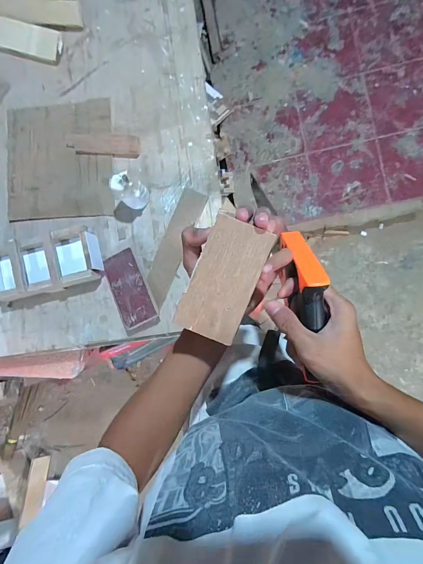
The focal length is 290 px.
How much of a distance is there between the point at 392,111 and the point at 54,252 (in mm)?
1414

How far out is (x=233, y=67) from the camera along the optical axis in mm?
1392

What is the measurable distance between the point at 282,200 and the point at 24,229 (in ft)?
3.220

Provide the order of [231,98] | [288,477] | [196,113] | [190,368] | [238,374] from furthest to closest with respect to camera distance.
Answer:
[231,98] → [196,113] → [238,374] → [190,368] → [288,477]

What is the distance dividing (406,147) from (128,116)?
111.3cm

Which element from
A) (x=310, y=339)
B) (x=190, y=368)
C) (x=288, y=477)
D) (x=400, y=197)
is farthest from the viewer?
(x=400, y=197)

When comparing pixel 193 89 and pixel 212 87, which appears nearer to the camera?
pixel 193 89

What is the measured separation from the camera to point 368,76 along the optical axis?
1.276 meters

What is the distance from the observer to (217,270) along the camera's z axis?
11.24 inches

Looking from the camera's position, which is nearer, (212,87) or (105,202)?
(105,202)

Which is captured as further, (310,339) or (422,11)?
(422,11)

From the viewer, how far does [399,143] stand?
4.026ft

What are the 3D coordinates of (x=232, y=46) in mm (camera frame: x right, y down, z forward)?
(100, -1063, 1393)

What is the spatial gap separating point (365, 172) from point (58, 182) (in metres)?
1.168

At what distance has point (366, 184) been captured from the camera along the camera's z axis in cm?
124.1

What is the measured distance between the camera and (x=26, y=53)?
84.5cm

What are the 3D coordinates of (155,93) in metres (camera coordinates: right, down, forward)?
(-0.146, -0.495, 0.810)

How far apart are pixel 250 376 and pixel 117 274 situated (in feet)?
1.552

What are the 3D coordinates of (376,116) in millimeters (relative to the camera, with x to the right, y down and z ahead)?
(704, -696, 1259)

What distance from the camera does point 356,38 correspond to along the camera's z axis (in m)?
1.296

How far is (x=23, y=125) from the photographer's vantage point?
0.834 metres

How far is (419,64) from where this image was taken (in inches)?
48.74

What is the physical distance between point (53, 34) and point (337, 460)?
114.6 cm
